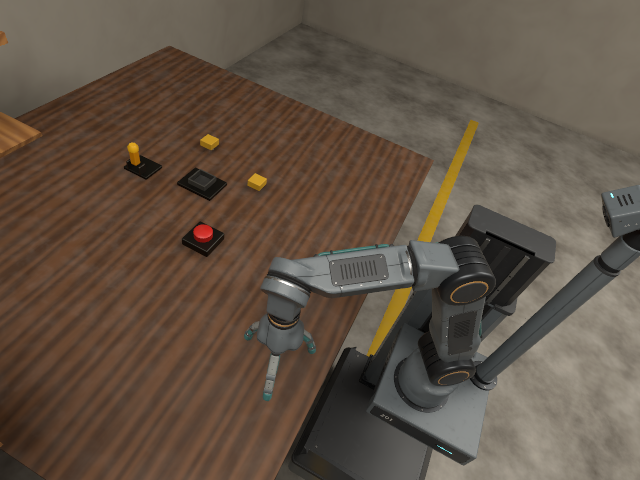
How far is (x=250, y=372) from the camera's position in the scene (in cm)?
100.8

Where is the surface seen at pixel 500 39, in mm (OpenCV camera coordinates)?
(1657, -1841, 3825)

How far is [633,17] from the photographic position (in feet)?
10.926

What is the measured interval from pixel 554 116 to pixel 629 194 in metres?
3.882

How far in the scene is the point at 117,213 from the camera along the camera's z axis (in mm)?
1254

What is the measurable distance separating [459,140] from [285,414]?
3129mm

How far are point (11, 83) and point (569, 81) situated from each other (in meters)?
4.219

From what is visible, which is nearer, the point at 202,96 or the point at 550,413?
the point at 202,96

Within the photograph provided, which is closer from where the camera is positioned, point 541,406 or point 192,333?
point 192,333

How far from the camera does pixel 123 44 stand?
8.172 feet

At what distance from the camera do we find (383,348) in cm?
150.3

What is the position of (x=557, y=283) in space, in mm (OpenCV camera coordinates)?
(1494, 274, 2620)

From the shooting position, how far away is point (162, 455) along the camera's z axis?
85.9cm

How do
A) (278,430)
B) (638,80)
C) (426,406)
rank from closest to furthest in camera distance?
(278,430)
(426,406)
(638,80)

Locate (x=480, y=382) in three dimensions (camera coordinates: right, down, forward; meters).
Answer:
(0.471, 0.418, 1.222)

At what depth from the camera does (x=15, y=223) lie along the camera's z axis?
1.164 m

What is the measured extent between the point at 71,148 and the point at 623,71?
13.877ft

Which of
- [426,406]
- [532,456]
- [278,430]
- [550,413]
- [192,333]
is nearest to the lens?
[278,430]

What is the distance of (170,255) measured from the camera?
3.902 ft

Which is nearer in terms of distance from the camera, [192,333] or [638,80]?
[192,333]

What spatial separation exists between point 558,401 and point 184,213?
1.994 m

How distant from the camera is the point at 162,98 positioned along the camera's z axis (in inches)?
66.29

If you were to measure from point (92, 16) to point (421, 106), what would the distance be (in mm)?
2661
